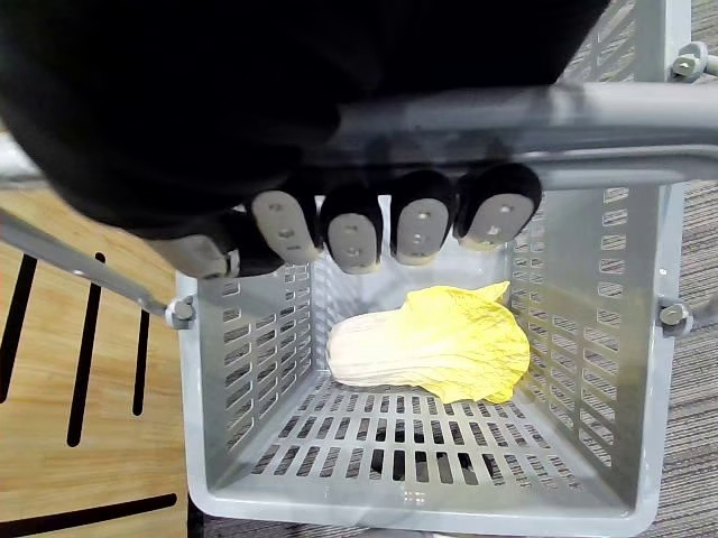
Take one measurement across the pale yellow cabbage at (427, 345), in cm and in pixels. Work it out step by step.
Actual size ~ 10.2 cm
Edges: (424, 288), (431, 393)
Apparent size = sqrt((431 - 424)**2 + (393 - 288)**2) = 105 px
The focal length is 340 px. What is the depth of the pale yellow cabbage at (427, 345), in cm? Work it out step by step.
Distance from the camera = focal length * actual size / apparent size = 340 * 10.2 / 105 = 33.0 cm
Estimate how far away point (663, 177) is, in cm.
8.2
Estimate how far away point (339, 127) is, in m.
0.066
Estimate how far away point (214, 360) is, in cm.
21.9
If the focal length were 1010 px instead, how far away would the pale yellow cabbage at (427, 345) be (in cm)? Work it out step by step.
Distance from the camera = focal length * actual size / apparent size = 1010 * 10.2 / 105 = 98.1 cm
